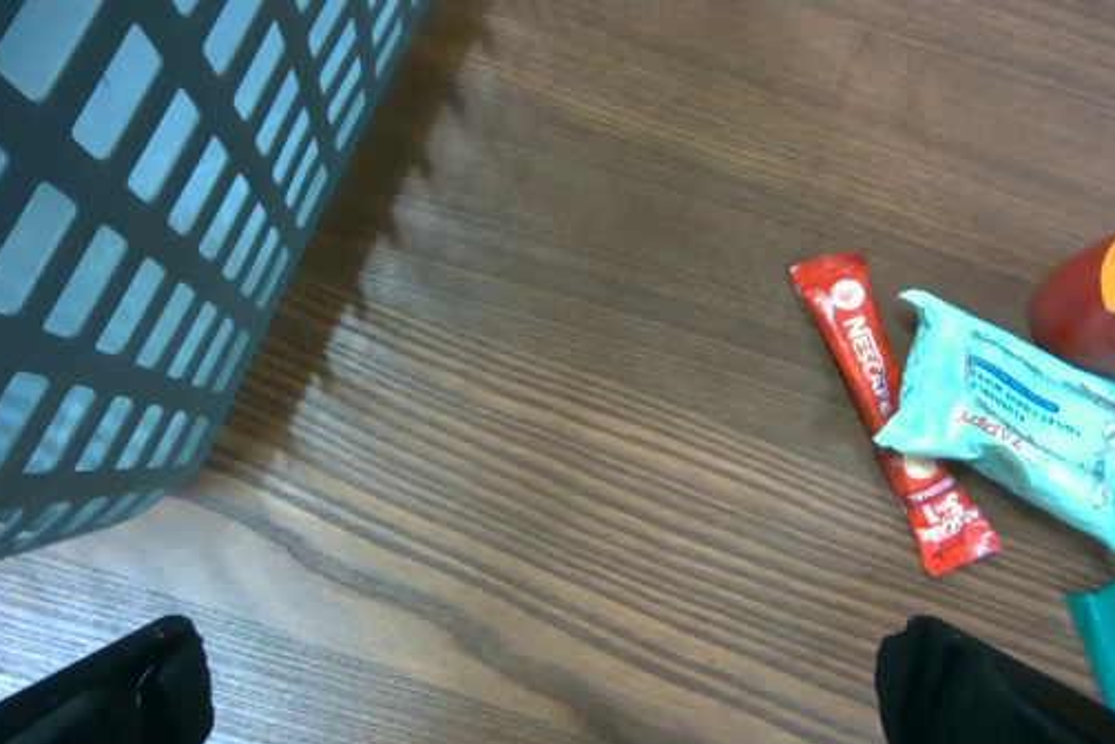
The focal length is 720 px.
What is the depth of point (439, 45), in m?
0.351
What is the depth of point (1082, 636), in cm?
32.3
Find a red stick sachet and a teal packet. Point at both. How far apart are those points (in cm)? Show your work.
Red stick sachet: at (954, 530), depth ~ 31.7 cm
Teal packet: at (1003, 410), depth ~ 30.2 cm
Gap across the image ~ 5.5 cm
Depth gap = 31.7 - 30.2 = 1.5 cm
Distance = sqrt(gap across the image**2 + depth gap**2) = sqrt(5.5**2 + 1.5**2) = 5.7 cm
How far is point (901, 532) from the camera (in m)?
0.326
